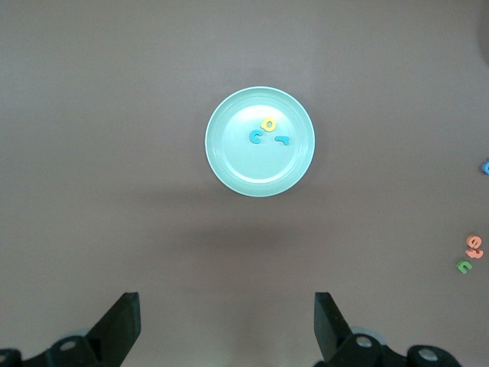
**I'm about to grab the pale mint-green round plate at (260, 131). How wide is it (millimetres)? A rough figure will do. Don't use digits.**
one hundred ninety-five millimetres

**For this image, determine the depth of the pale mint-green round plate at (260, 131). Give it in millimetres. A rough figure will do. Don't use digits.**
five hundred forty-five millimetres

